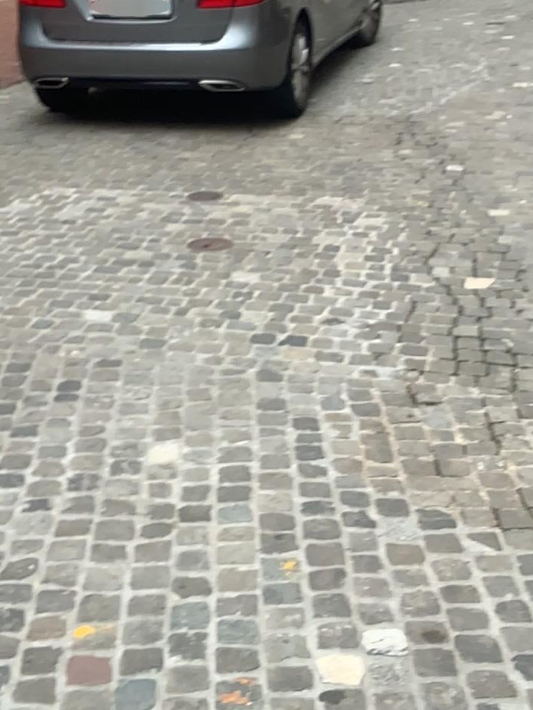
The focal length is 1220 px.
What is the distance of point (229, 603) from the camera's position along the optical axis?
9.19 feet

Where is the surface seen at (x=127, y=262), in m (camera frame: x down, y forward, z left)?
(-0.38, 5.00, 0.57)

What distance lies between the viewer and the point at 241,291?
469 centimetres

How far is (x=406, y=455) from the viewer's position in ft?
11.4

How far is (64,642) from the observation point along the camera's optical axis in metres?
2.68

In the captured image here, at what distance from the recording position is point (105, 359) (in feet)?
13.5

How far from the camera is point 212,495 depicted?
3257 mm

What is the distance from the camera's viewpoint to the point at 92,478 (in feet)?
11.0

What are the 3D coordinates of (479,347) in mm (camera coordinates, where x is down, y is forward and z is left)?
(-24, 4172, -731)

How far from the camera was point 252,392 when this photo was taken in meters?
3.86

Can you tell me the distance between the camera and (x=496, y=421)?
3666 millimetres
